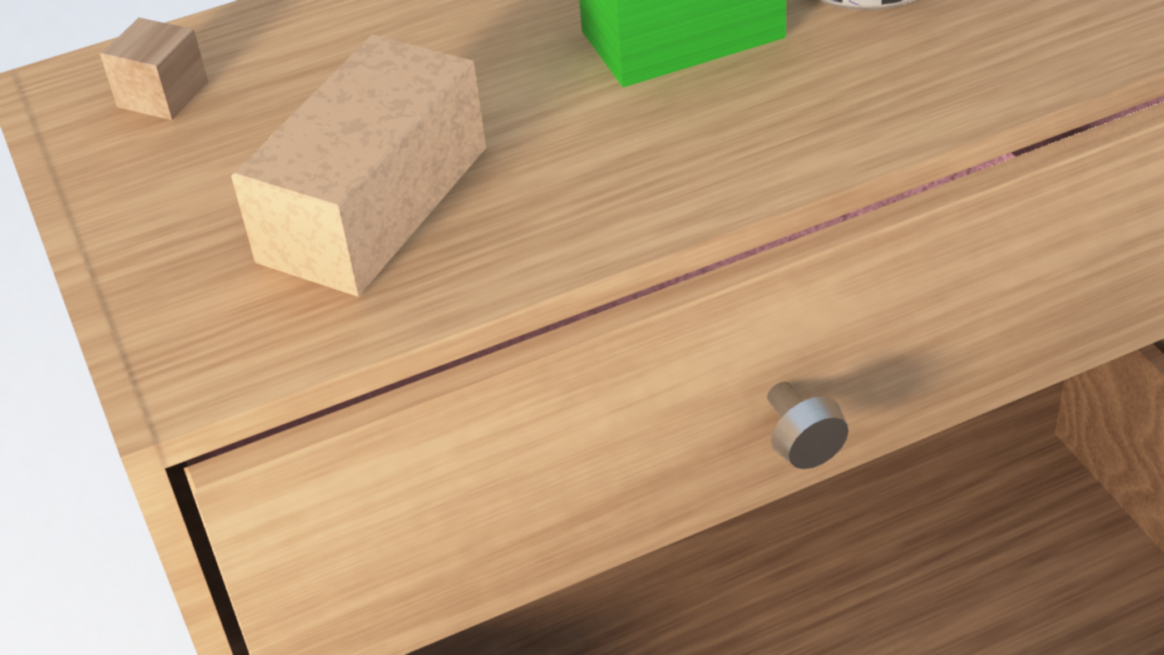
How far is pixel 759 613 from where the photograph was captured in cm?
79.3

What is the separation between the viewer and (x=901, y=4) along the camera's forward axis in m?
0.663

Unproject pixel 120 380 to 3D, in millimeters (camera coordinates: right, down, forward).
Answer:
(-146, 17, 551)

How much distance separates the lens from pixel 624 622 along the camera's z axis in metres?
0.795

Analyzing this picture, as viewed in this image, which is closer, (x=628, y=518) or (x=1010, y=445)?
(x=628, y=518)

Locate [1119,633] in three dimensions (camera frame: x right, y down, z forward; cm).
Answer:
(23.8, 13.5, 77.1)

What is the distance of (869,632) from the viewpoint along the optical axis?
30.74 inches

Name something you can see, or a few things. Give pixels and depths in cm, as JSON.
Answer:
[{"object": "cube", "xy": [155, 68], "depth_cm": 63.0}]

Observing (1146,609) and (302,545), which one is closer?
(302,545)

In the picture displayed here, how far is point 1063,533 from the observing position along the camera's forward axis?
0.813 m

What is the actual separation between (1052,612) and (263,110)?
0.412 meters

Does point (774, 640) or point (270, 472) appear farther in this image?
point (774, 640)

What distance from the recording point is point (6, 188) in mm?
1295

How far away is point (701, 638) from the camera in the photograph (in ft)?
2.576

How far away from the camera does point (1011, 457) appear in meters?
0.847

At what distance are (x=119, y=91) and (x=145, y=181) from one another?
0.047 m

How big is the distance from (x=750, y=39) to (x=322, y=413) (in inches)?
9.10

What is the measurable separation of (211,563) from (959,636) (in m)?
0.331
